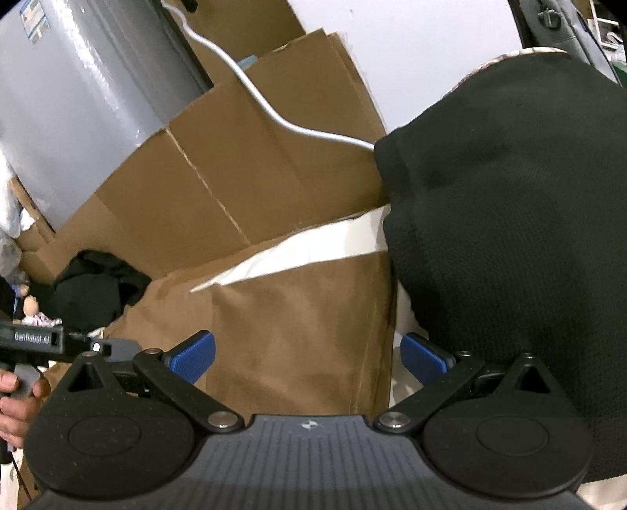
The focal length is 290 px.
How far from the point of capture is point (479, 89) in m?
0.174

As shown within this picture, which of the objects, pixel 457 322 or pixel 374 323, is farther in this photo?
pixel 374 323

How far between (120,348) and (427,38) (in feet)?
1.294

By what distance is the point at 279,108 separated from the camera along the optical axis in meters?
0.273

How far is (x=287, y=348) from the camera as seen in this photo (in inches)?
9.07

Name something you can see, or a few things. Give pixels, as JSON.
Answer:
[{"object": "grey plastic-wrapped upright appliance", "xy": [78, 102]}, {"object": "thin white cord", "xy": [251, 86]}]

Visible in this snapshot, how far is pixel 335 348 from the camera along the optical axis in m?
0.212

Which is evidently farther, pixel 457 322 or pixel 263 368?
pixel 263 368

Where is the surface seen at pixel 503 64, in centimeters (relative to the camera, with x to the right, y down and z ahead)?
(18.3, -19.2, 18.0)

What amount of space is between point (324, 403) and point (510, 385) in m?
0.143

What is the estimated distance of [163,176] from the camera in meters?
0.357

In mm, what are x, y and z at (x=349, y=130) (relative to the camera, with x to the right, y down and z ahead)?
(40, -144, 283)

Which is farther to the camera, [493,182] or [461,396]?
[493,182]

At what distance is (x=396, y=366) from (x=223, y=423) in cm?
15.1

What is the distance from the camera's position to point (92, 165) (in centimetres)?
41.8

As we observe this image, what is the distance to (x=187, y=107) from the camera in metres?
0.283

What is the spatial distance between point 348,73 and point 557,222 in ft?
0.773

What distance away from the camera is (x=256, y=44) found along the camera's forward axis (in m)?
0.480
